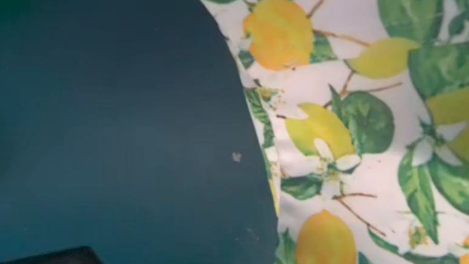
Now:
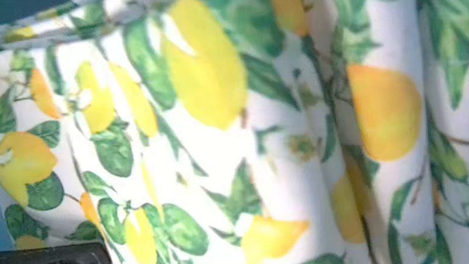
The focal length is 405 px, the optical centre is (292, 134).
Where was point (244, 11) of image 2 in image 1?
out of view
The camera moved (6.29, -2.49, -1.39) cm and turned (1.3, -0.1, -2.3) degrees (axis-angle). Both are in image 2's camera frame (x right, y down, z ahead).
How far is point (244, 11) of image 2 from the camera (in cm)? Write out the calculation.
Same point in image 1: out of view, so can't triangulate
Depth ≈ 7.7 cm
